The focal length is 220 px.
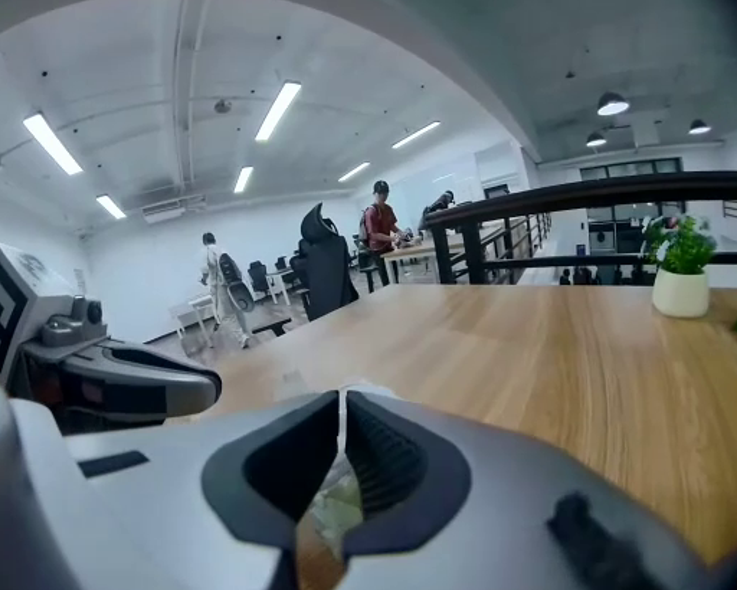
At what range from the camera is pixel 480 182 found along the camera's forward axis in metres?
4.403

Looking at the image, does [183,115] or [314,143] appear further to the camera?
[314,143]

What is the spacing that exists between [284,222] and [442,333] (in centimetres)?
561.2

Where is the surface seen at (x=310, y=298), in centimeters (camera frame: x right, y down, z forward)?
(-34.4, 2.3, 125.6)

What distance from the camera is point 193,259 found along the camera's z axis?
157.01 inches

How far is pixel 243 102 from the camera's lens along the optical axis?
90.89 inches

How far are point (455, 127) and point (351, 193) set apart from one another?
336.1 centimetres

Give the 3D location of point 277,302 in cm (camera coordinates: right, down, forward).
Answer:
(-210.9, 19.6, 476.3)

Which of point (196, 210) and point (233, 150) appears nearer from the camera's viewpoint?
point (233, 150)

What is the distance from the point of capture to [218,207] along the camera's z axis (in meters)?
4.187

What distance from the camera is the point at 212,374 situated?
0.435 ft

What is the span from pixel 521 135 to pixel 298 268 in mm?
4219

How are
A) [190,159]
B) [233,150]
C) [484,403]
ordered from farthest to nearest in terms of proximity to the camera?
[233,150]
[190,159]
[484,403]

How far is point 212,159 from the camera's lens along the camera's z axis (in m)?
3.349

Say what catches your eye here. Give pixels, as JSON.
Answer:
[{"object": "pack", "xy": [336, 505]}]

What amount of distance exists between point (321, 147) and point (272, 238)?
262.7cm

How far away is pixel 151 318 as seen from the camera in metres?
3.445

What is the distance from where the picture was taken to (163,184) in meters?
3.145
